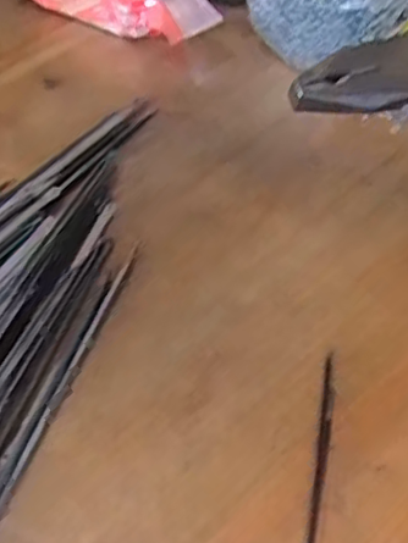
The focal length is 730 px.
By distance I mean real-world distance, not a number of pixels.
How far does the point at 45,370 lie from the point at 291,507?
0.370ft

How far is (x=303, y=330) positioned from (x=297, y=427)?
49 mm

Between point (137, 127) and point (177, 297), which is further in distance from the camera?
point (137, 127)

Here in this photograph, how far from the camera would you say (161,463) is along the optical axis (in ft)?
0.920

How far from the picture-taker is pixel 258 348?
313 millimetres

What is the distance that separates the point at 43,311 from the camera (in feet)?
1.034

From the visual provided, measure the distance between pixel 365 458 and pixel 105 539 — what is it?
4.12 inches

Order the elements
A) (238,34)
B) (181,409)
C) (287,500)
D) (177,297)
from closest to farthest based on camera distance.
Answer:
(287,500)
(181,409)
(177,297)
(238,34)

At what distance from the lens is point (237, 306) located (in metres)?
0.326

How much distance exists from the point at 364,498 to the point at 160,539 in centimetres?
7.9

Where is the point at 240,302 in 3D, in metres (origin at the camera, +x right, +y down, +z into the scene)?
(0.016, 0.014, 0.327)

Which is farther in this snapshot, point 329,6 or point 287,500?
point 329,6

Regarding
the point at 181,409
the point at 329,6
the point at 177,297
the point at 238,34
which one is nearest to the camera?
the point at 181,409

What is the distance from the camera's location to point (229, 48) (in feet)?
1.460

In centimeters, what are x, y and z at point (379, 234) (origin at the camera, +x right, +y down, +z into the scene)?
(8.5, -1.8, 35.2)

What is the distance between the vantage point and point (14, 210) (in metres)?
0.350

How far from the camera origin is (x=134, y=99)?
16.21 inches

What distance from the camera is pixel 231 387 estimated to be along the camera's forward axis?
30.2 centimetres

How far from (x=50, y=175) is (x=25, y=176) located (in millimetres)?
13

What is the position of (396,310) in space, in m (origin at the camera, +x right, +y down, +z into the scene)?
(0.088, 0.018, 0.329)

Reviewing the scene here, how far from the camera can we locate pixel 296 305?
1.073 feet

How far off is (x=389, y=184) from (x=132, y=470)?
18.9cm

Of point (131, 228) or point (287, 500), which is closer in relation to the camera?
point (287, 500)
